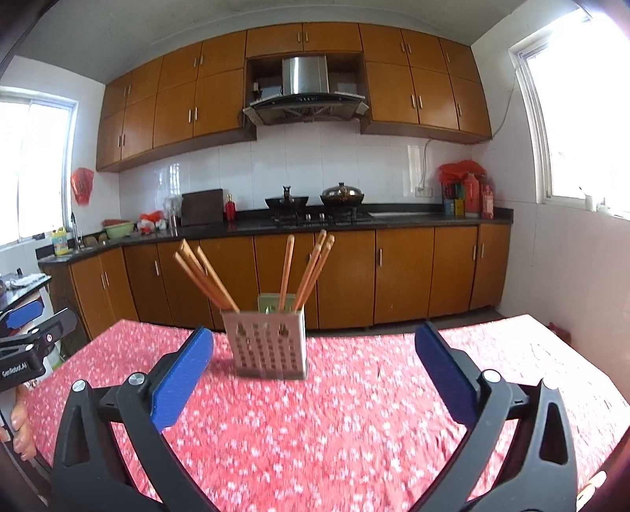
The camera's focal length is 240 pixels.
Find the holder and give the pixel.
269,342
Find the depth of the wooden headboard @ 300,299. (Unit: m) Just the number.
Not in the image.
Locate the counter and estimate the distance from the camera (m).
394,223, 1.493 meters
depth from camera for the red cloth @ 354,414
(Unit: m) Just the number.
0.311
